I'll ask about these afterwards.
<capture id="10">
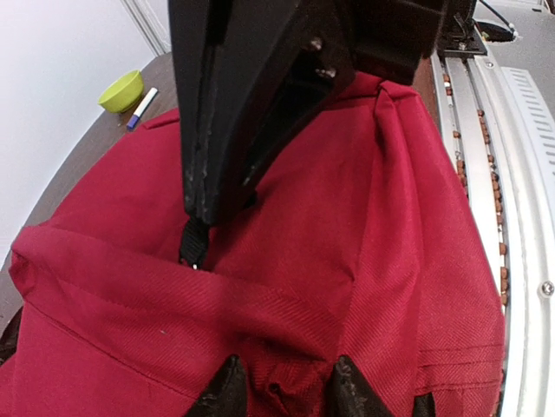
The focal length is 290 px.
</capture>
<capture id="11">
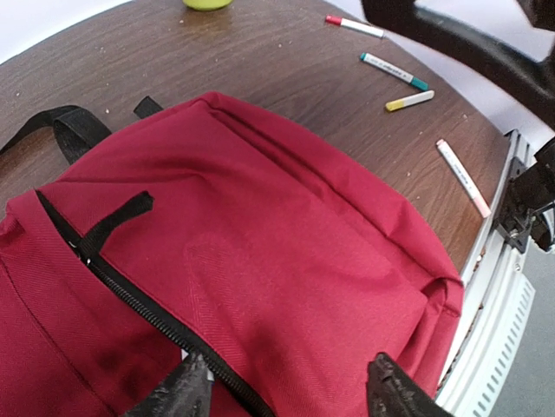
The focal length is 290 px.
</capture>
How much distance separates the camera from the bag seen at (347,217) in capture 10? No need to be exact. around 13 cm
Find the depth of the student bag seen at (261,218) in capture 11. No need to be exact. around 18 cm
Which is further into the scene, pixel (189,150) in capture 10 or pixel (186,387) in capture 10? pixel (186,387) in capture 10
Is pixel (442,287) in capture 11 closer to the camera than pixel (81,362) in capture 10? no
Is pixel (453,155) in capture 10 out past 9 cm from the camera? yes
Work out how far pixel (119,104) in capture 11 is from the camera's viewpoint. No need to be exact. around 29 cm
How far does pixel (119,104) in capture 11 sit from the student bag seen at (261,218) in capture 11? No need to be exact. around 25 cm
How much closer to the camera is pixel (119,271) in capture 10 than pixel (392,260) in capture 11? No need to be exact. 11 cm
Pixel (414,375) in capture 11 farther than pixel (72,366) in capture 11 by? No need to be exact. around 5 cm
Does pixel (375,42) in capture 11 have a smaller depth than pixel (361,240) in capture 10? no
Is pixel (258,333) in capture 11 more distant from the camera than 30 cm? no
